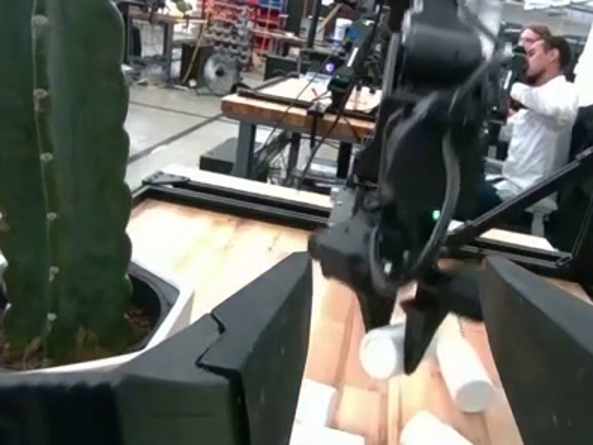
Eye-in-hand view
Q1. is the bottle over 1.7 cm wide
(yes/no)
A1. yes

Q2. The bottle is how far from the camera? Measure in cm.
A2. 39.8

